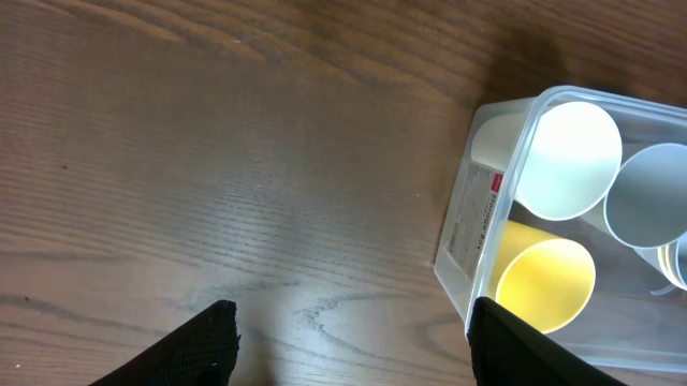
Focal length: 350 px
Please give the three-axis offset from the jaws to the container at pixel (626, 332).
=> right 31.3 centimetres; down 23.6 centimetres; forward 20.7 centimetres
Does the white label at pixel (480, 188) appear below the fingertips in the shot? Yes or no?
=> no
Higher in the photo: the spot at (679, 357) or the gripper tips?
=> the gripper tips
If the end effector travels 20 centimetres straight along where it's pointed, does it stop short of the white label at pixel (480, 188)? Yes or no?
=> no
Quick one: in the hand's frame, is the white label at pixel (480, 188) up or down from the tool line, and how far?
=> down 3.8 centimetres
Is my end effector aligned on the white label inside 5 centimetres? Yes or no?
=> no
